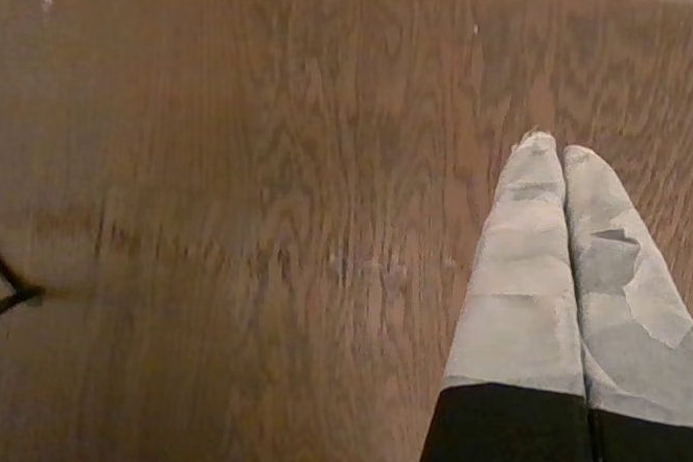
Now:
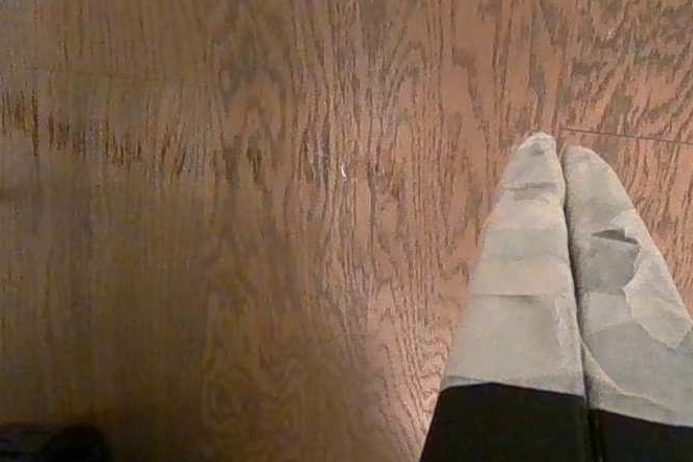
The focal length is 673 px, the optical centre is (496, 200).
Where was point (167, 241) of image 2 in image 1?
[200, 334]
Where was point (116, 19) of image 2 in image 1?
[181, 144]
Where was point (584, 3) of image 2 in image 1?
[560, 131]
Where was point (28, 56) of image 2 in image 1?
[104, 174]
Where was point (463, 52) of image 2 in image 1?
[462, 170]
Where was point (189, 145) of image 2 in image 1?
[229, 248]
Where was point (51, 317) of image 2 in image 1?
[86, 406]
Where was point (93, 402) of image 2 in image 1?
out of view
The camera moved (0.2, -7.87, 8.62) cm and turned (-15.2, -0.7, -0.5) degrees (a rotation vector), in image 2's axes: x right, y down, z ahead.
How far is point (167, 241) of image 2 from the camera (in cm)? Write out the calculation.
In image 1: (200, 334)
Lens distortion: small
With the camera's turn undone = (200, 334) rotated by (15.2, 0.7, 0.5) degrees = (214, 151)
Shift in y = 151 - 241 = -90 px
Pixels from centre = 151 - 200 = -49 px
Depth = (focal length * move down - pixels from centre * move ahead) / shift = (673 * (-7.87) - (-49) * 8.62) / (-90) = (-5296.51 - (-422.38)) / (-90) = -4874.13 / (-90) = 54.2 cm
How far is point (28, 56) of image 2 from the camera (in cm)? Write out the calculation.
In image 1: (104, 174)
Lens distortion: small
With the camera's turn undone = (104, 174) rotated by (15.2, 0.7, 0.5) degrees = (98, -14)
Shift in x = 98 - 28 = 70 px
Pixels from centre = 98 - 496 = -398 px
Depth = (focal length * move right - pixels from centre * move ahead) / shift = (673 * 0.2 - (-398) * 8.62) / 70 = (134.6 - (-3430.76)) / 70 = 3565.36 / 70 = 50.9 cm
